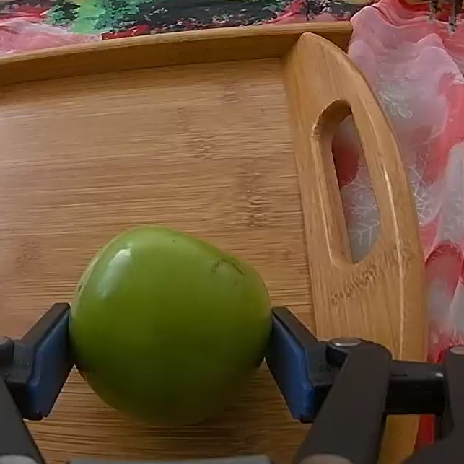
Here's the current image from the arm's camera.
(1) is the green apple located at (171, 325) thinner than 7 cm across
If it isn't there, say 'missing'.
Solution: yep
